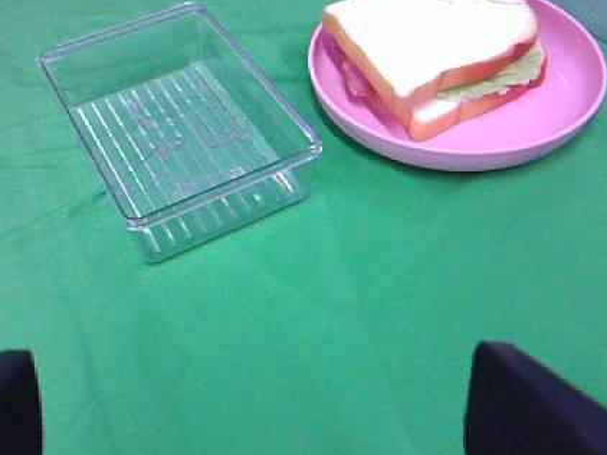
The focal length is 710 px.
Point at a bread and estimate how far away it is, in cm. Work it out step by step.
Position in the image: (430, 35)
Opposite edges: (366, 77), (527, 4)
Span in pixels = √((527 - 366)² + (77 - 4)²) = 177 px
Real span ≈ 13.3 cm
Depth = focal length × real span / span in pixels = 710 × 13.3 / 177 = 53.4 cm
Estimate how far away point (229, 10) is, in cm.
62.4
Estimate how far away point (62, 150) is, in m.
0.519
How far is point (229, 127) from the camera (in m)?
0.525
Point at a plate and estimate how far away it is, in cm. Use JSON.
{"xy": [527, 128], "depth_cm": 50.3}
